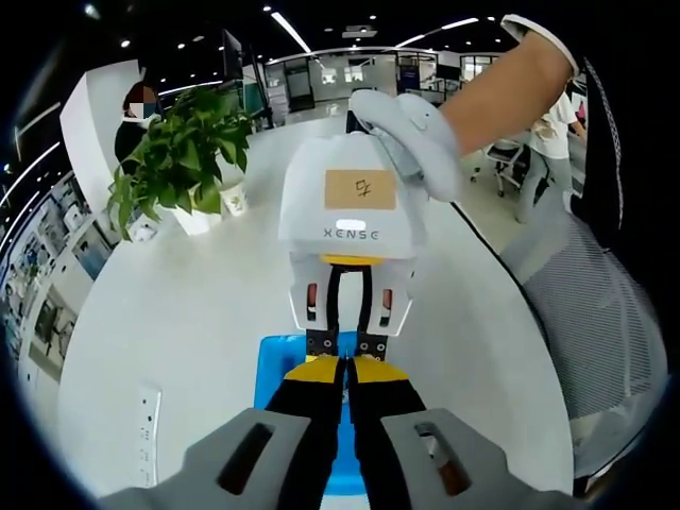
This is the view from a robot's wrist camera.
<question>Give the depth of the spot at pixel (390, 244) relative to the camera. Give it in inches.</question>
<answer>Approx. 3.1 inches</answer>
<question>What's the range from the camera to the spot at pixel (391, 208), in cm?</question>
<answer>Approx. 7.6 centimetres</answer>
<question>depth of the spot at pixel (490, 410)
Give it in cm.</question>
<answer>Approx. 17.0 centimetres</answer>
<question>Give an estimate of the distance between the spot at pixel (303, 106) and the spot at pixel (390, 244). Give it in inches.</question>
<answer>Approx. 227.2 inches</answer>
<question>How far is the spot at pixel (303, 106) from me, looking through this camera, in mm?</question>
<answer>Approx. 4475 millimetres</answer>
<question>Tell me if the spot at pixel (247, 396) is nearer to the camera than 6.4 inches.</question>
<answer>No</answer>
